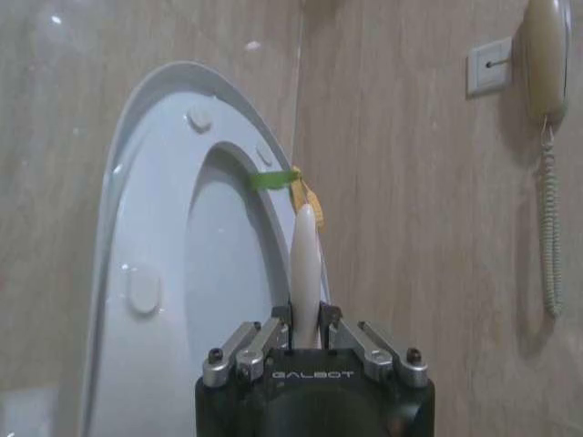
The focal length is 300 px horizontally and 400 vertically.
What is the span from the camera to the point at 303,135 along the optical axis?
1.01 metres

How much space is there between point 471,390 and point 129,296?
26.10 inches

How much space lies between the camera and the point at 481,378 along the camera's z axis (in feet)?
1.99

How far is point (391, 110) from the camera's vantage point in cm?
82.1

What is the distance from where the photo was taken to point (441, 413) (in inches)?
25.14

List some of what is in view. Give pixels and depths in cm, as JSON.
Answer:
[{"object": "toilet brush", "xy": [304, 259], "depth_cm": 19.3}]

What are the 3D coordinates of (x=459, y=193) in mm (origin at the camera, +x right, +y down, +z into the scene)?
(388, -50, 683)

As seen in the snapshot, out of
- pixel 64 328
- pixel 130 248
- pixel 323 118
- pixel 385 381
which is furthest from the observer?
pixel 323 118

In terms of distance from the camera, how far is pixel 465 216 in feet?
2.19

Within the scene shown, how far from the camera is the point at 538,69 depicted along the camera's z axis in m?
0.60

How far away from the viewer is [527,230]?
0.59 metres

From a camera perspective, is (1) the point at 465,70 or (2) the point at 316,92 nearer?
(1) the point at 465,70

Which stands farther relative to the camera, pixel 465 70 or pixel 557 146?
pixel 465 70

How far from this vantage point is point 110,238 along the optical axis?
0.28m

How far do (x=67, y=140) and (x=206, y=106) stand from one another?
0.28 meters

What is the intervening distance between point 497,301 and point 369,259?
0.30 metres

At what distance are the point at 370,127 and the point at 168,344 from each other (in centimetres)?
72.7

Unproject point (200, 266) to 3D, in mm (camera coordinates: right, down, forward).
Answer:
(-128, 47, 417)
